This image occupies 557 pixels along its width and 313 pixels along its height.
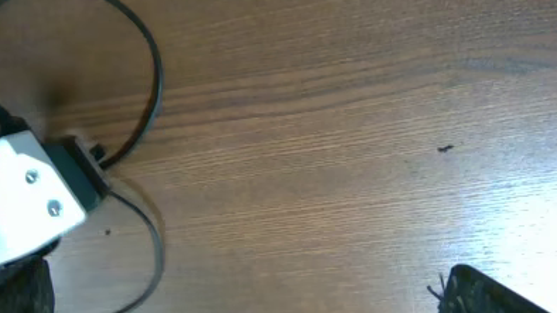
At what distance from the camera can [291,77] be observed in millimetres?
307

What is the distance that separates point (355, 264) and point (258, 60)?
0.162m

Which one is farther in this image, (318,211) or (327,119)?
(318,211)

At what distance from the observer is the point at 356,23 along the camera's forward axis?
0.293 m

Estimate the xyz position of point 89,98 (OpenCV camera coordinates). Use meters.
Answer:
(-0.138, -0.042, 0.324)

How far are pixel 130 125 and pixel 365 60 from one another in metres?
0.171

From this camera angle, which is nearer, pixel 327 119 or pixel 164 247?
pixel 327 119

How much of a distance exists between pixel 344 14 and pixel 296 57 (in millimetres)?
41

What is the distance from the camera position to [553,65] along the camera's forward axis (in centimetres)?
29.0

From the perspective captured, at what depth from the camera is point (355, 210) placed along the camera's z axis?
33.0cm

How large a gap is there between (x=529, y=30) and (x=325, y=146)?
5.72 inches

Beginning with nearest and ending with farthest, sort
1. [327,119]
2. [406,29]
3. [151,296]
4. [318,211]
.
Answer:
[406,29] → [327,119] → [318,211] → [151,296]

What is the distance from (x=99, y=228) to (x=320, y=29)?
0.225m

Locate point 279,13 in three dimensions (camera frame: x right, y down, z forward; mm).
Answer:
(0, -94, 295)

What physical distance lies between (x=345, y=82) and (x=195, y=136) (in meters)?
0.111

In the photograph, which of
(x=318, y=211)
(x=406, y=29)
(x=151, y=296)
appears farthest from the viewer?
(x=151, y=296)

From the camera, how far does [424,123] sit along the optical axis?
12.11 inches

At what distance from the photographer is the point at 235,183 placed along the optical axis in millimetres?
333

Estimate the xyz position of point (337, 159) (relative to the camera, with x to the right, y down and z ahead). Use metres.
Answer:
(0.040, 0.001, 0.320)

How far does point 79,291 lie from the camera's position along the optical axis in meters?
0.373

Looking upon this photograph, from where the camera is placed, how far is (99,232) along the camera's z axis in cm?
35.6

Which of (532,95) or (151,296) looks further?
(151,296)

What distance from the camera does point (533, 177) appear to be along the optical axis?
312 mm
